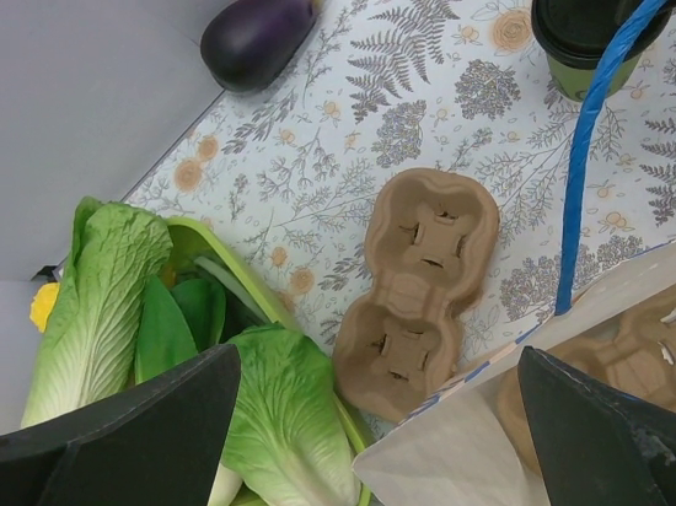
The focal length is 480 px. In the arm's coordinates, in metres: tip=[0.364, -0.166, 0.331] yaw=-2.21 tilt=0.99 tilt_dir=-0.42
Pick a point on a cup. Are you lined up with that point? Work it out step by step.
Cup: at (574, 30)
Going straight down, the gripper lands at: (490, 344)
Offset right in the picture ~ 0.072 m
Offset up in the picture ~ 0.213 m
Picture right, in the arm's axes = (cos(yaw), sin(yaw)) = (cos(-2.21), sin(-2.21)) = (-0.597, -0.803)
Picture up, in the arm's axes = (-sin(yaw), cos(yaw)) = (0.803, -0.597)
Move = offset right * picture right + offset up * picture up = 0.072 * (-0.597, -0.803) + 0.213 * (0.803, -0.597) = (0.128, -0.185) m
Goal = tip + move = (0.364, -0.166) + (0.128, -0.185) = (0.492, -0.351) m
Length of the move = sqrt(0.128**2 + (-0.185)**2) = 0.225 m
Lined up (within 0.02 m)? 0.225 >= 0.02, so no
